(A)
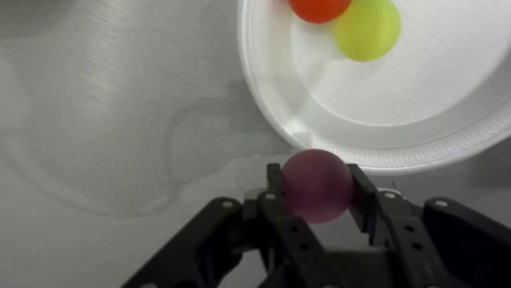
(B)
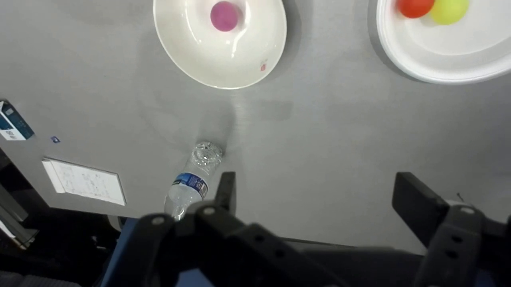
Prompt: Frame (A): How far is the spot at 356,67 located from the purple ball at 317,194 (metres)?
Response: That's roughly 0.123 m.

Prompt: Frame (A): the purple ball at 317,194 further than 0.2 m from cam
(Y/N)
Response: N

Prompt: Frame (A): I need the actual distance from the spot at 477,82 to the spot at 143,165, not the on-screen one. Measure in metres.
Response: About 0.291 m apart.

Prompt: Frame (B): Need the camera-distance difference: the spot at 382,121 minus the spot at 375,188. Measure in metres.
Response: Something like -0.106 m.

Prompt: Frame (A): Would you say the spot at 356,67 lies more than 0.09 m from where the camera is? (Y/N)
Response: Y

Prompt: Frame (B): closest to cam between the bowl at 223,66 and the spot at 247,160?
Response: The bowl at 223,66, it seems.

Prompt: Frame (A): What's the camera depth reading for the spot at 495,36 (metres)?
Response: The camera is 0.200 m from the spot at 495,36.

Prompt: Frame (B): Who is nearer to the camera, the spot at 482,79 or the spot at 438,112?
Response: Going with the spot at 482,79.

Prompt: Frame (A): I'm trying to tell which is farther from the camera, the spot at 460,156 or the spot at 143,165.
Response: The spot at 143,165 sits farther back.

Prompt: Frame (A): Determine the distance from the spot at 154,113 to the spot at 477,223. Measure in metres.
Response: Close to 0.230 m.

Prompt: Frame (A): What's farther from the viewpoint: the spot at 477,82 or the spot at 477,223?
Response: The spot at 477,82, it's more distant.

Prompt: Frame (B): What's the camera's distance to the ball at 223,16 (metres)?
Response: Looks like 0.399 m.

